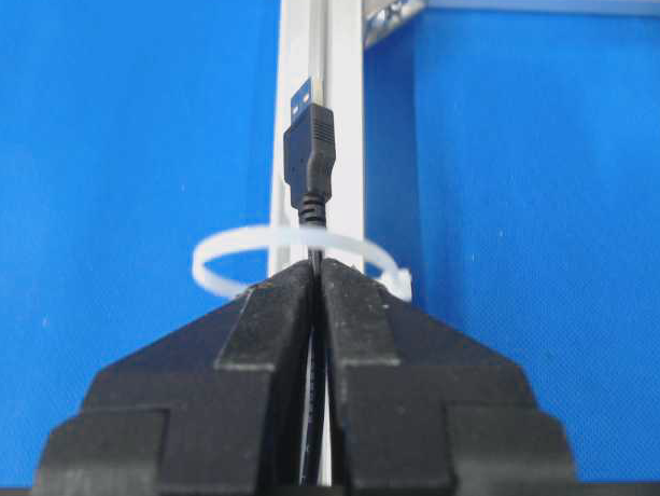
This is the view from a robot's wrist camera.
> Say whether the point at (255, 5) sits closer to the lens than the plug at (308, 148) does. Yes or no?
no
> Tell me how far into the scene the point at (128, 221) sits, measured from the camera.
24.5 cm
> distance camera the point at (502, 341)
22.9 cm
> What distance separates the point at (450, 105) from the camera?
27.1 cm
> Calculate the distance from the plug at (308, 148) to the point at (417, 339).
6.2 cm
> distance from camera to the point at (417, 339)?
10.6 cm
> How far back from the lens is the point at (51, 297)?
23.1 cm
